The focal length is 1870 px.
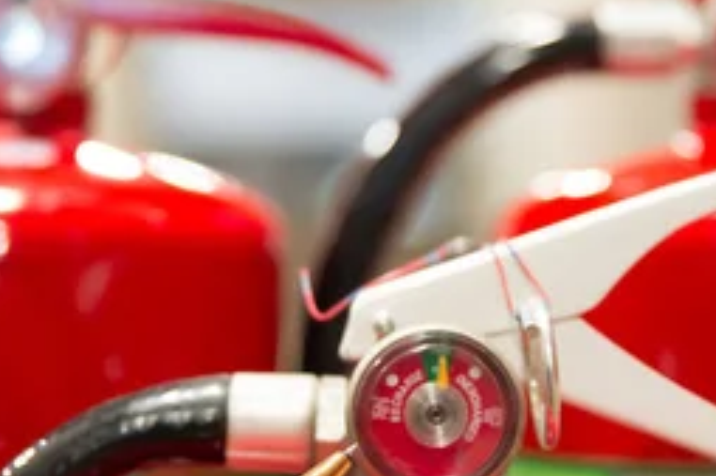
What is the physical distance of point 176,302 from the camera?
530 mm

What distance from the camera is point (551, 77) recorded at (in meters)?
0.60

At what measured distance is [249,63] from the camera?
152 centimetres

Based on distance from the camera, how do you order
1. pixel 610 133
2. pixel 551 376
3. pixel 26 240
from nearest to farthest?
pixel 551 376, pixel 26 240, pixel 610 133

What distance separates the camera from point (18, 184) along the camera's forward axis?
1.76 feet

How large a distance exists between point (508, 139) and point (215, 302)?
781 mm

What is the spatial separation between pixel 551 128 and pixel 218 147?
0.34 meters

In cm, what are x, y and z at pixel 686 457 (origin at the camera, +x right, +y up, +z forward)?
(9, -6, 51)

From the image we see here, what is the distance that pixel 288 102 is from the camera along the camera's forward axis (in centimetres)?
151

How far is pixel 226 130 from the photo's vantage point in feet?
4.97

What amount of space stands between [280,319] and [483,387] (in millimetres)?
205

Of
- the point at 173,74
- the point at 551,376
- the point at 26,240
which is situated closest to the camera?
the point at 551,376

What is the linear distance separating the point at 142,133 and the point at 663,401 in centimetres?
111

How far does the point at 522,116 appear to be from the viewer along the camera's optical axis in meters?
1.28

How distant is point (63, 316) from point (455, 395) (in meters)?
0.17

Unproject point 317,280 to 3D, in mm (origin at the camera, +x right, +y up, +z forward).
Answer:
(-13, -14, 612)

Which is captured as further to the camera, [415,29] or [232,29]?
[415,29]

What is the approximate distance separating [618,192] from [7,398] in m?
0.18

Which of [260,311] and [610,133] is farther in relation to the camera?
[610,133]

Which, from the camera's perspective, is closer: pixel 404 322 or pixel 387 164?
pixel 404 322

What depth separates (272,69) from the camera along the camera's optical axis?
1.51 metres

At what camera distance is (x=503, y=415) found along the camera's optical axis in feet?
1.25

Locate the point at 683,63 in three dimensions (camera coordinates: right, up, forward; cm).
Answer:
(10, 5, 58)
